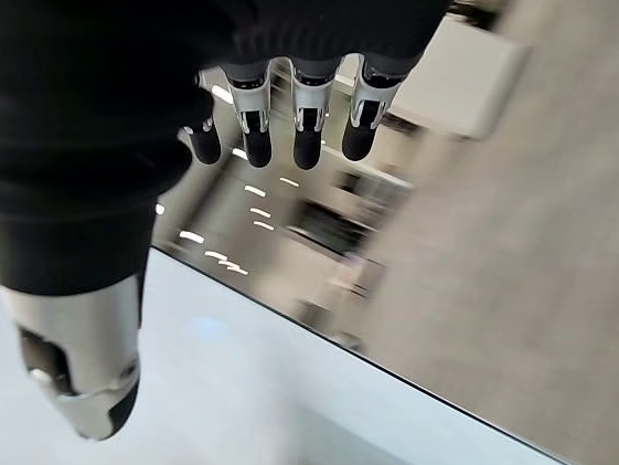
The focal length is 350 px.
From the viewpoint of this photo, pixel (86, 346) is 7.6 centimetres away.
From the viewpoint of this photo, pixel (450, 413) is 58.0 centimetres away.
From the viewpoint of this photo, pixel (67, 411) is 8.7 centimetres away.
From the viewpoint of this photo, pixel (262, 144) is 21.5 centimetres away.
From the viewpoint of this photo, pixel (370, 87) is 13.2 centimetres away.
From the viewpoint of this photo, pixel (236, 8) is 6.6 centimetres away.
